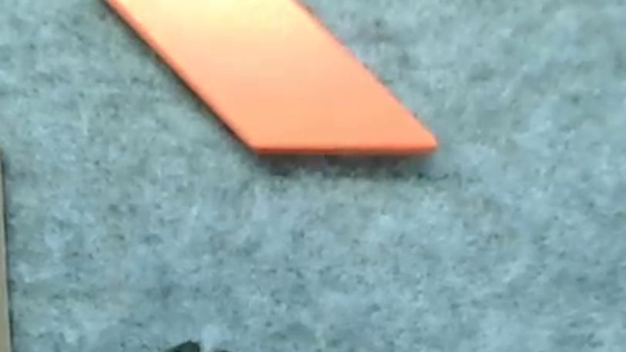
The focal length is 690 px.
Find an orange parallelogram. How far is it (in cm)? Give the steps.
Location: (258, 54)
Edge pixels: (210, 108), (307, 9)
Apparent size = √((307 − 210)² + (108 − 9)²) = 139 px
Actual size ≈ 2.6 cm
Distance = focal length × actual size ÷ apparent size = 690 × 2.6 ÷ 139 = 12.9 cm
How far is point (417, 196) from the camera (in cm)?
13.8
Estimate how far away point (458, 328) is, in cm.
13.8
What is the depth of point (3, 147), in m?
0.145
